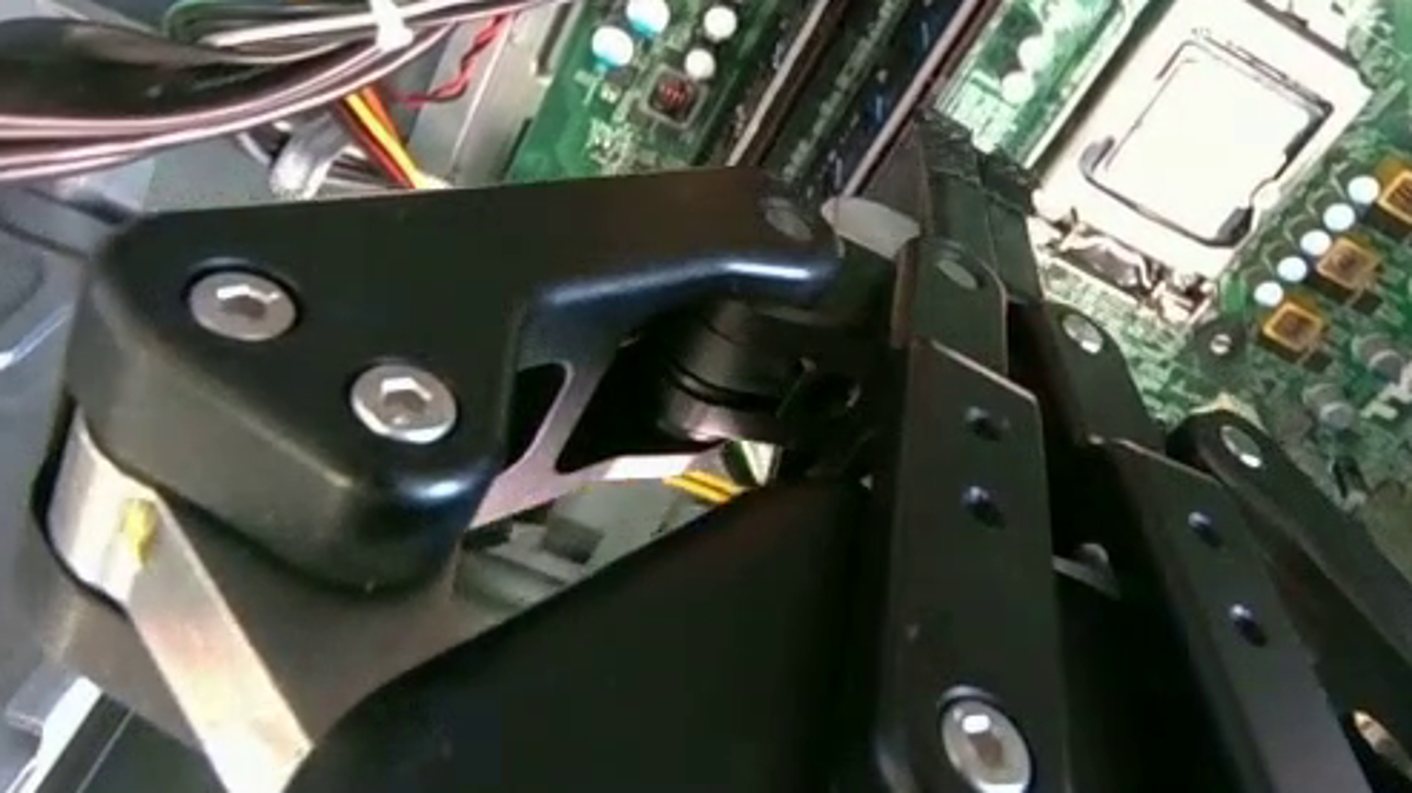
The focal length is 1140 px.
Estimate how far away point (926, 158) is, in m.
0.15
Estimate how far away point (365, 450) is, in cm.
6.6
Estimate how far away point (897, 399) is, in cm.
9.2
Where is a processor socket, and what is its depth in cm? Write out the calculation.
Position in the image: (1221, 101)
Edge pixels: (1116, 248), (1286, 18)
Size in pixels = √((1286 - 1116)² + (248 - 18)²) = 286 px
Actual size ≈ 5.6 cm
Distance from the camera = focal length × actual size / size in pixels = 1140 × 5.6 / 286 = 22.3 cm
